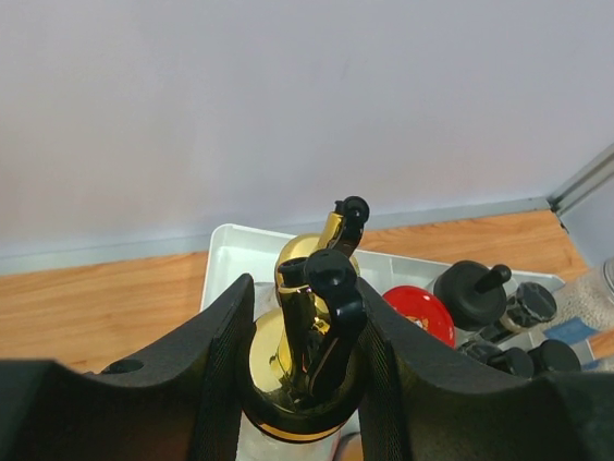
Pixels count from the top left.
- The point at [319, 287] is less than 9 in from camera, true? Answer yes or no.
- Yes
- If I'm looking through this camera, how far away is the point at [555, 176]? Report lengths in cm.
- 63.6 cm
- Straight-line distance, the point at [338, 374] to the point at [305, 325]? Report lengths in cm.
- 1.4 cm
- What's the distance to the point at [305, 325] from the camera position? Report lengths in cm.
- 10.7 cm
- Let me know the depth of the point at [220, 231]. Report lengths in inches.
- 16.9 in
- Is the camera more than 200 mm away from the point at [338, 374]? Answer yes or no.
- No
